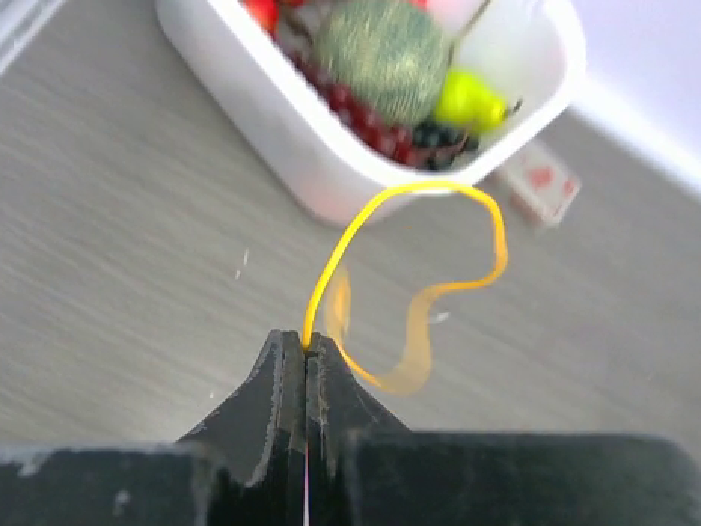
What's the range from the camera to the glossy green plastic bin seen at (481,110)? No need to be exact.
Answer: I can't find the glossy green plastic bin in this picture.
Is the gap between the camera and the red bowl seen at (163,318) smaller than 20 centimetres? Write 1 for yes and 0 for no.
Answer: This image doesn't seem to have a red bowl in it.
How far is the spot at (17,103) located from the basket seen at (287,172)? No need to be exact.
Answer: My estimate is 22 centimetres.
